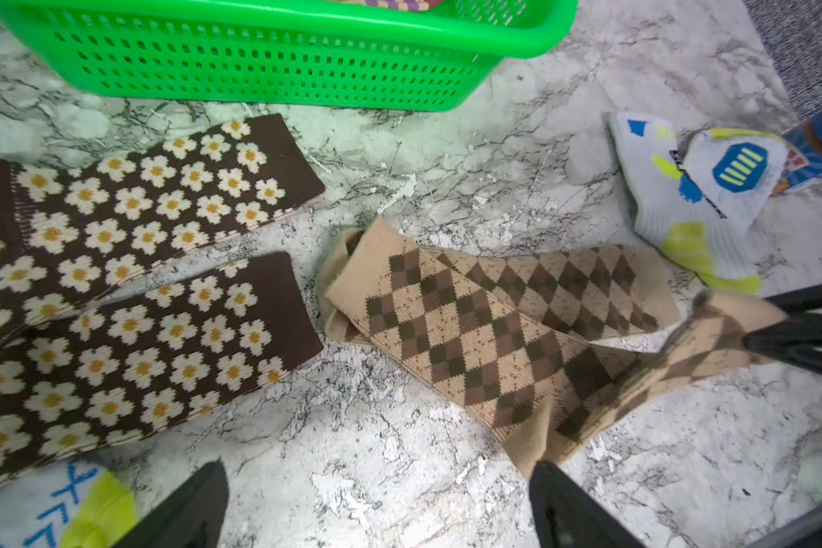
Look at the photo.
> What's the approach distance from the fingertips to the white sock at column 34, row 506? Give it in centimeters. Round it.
3 cm
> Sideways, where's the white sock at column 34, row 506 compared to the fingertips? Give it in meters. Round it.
left 0.16 m
